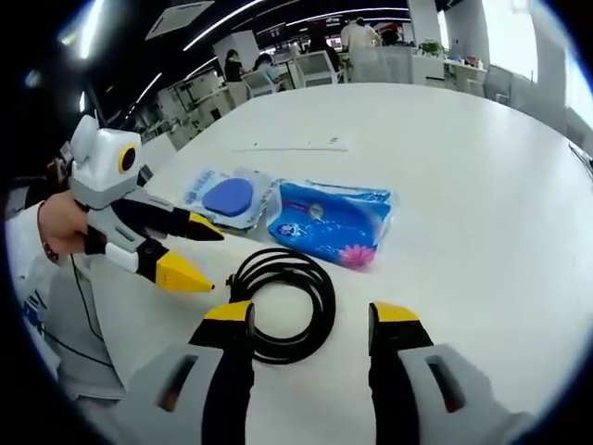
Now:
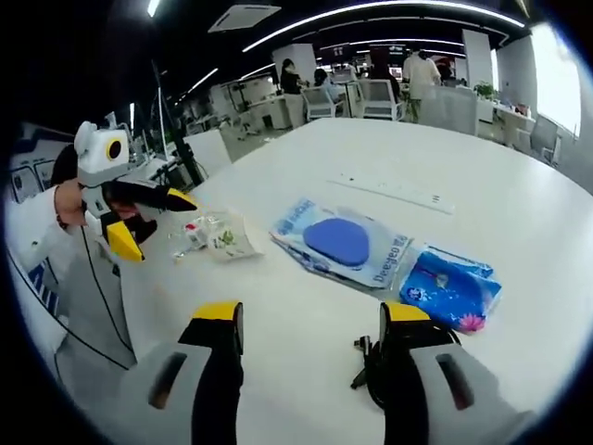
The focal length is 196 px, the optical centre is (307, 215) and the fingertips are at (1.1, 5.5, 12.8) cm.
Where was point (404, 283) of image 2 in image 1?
[274, 220]
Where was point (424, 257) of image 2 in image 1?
[285, 189]
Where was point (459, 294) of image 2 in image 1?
[340, 224]
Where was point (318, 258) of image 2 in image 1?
[209, 215]
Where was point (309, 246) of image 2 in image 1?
[206, 207]
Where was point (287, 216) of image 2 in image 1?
[192, 187]
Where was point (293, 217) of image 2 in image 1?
[196, 187]
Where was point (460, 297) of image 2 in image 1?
[342, 227]
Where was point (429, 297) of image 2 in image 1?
[303, 231]
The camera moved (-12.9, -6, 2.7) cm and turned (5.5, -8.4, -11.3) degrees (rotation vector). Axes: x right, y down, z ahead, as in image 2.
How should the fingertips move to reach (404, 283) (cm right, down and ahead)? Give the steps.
In image 1: (274, 220)
Lens distortion: too large to triangulate
Depth by eye ≈ 21.1 cm
Right of the camera ≈ 12.0 cm
Down from the camera ≈ 8.4 cm
From the fingertips = (right, down, depth) − fingertips = (12.0, 8.4, 21.1) − (1.1, 5.5, 12.8) = (10.9, 2.9, 8.3) cm
Would the fingertips close on that exact spot? no
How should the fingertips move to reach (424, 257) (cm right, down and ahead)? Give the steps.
In image 1: (285, 189)
Lens distortion: too large to triangulate
Depth by eye ≈ 20.0 cm
Right of the camera ≈ 14.0 cm
Down from the camera ≈ 5.0 cm
From the fingertips = (right, down, depth) − fingertips = (14.0, 5.0, 20.0) − (1.1, 5.5, 12.8) = (12.9, -0.5, 7.2) cm
Would the fingertips close on that exact spot? no
